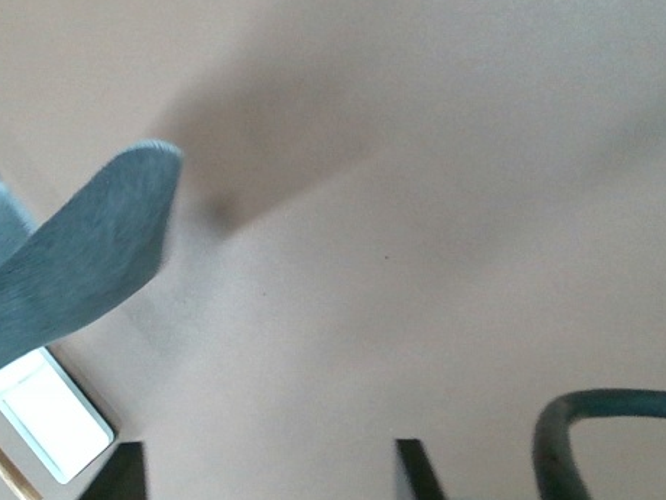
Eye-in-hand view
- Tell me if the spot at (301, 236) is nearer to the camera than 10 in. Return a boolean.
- False
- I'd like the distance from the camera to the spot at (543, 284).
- Approximately 408 mm.
